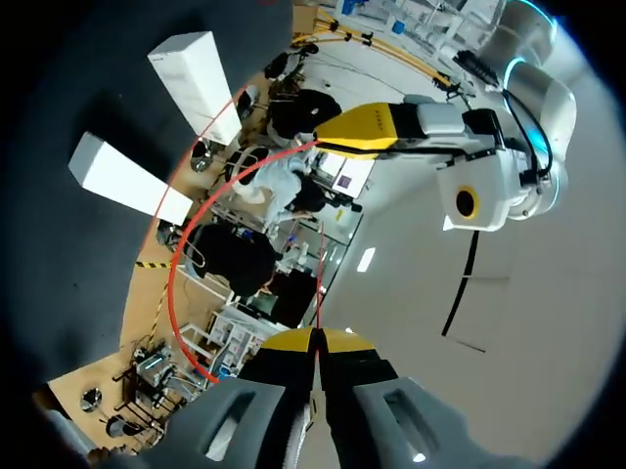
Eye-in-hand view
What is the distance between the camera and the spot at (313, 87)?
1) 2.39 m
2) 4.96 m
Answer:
1
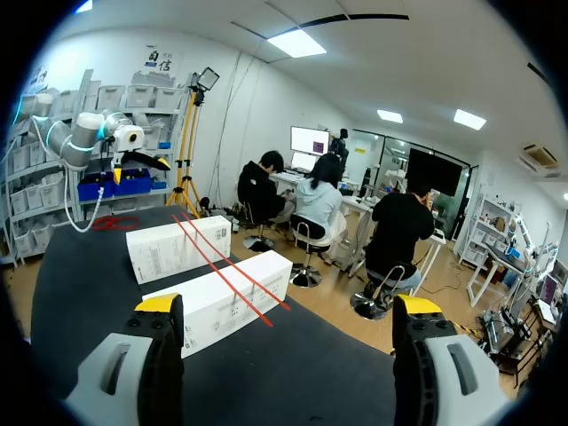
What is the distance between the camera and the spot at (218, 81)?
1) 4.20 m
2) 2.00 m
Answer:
2
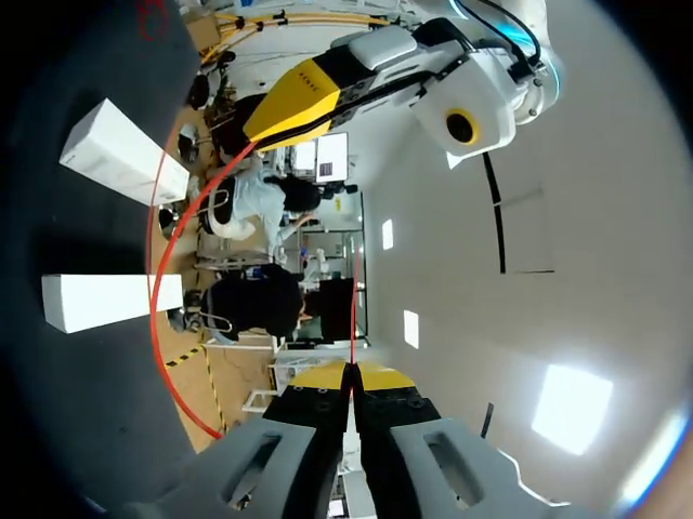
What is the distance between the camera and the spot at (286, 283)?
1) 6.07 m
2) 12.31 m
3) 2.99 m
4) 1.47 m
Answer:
4
